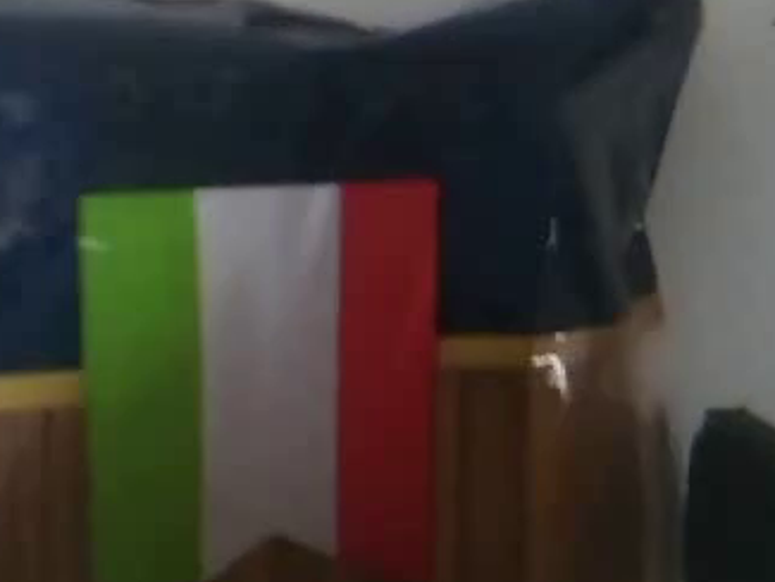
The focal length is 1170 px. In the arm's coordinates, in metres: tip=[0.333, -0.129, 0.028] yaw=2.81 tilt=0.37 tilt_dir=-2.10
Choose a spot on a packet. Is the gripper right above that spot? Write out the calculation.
Packet: at (270, 382)
Where the gripper would land: (285, 492)
Error right in the picture ≈ -0.003 m
Error up in the picture ≈ 0.016 m
Picture right, in the arm's axes = (cos(yaw), sin(yaw)) = (cos(2.81), sin(2.81)) = (-0.946, 0.326)
Picture up, in the arm's axes = (-sin(yaw), cos(yaw)) = (-0.326, -0.946)
Move = error right × picture right + error up × picture up = -0.003 × (-0.946, 0.326) + 0.016 × (-0.326, -0.946) = (-0.002, -0.016) m
Goal = tip + move = (0.333, -0.129) + (-0.002, -0.016) = (0.331, -0.145) m
Distance to move = √((-0.002)² + (-0.016)²) = 0.016 m
Lined up (within 0.02 m)? 0.016 < 0.02, so yes
